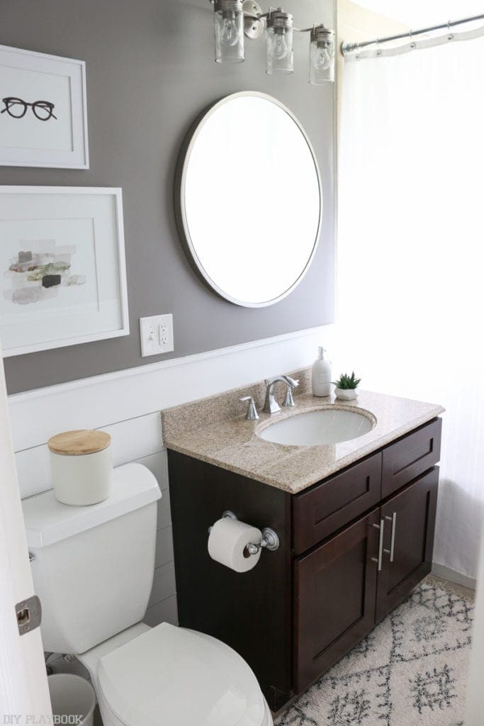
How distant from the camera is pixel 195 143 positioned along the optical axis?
6.29 feet

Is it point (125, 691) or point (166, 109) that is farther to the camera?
point (166, 109)

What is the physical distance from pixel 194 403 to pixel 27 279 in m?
0.71

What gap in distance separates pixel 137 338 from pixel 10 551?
0.93 meters

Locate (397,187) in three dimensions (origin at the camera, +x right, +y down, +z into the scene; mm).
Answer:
(603, -678, 2391)

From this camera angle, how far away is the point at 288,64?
6.54 feet

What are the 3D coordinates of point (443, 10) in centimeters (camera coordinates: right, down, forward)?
(77, -134, 235)

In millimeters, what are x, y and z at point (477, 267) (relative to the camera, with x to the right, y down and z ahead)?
(859, -348, 2256)

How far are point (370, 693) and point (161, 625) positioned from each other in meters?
0.75

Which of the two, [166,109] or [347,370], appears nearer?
[166,109]

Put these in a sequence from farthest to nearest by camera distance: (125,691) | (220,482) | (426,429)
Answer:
(426,429), (220,482), (125,691)

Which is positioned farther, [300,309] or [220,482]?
[300,309]

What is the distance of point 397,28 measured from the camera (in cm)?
261

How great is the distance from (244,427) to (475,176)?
121 cm

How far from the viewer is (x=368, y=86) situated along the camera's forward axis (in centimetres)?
239

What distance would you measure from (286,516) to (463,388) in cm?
105

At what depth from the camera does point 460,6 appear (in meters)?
2.27

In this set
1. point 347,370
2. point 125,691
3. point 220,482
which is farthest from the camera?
point 347,370

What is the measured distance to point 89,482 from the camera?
1591mm

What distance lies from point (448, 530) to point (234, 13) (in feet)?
6.69

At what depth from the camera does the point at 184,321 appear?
6.57ft

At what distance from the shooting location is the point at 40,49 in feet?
5.04

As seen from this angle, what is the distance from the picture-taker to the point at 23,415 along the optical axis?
5.42 feet
